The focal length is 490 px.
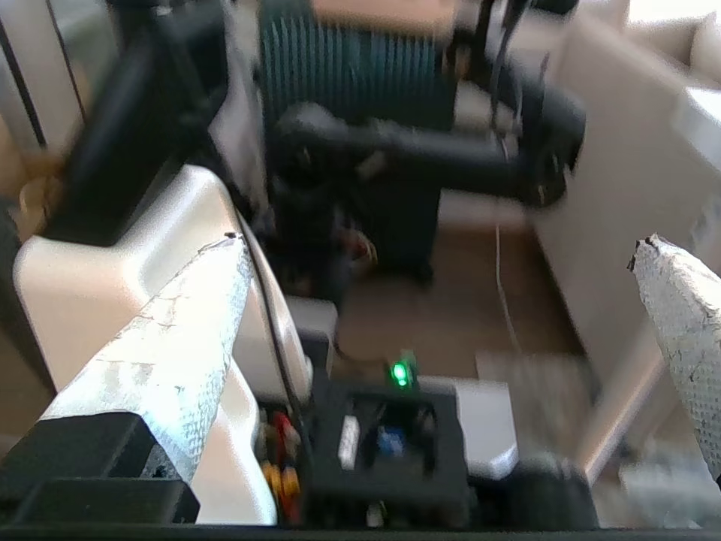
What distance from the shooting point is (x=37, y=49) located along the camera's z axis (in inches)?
49.87

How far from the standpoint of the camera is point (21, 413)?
1.014 meters

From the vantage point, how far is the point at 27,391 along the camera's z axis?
1061 millimetres

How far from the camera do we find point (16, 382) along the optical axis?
1.077 metres

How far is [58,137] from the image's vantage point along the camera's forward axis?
140.6 centimetres
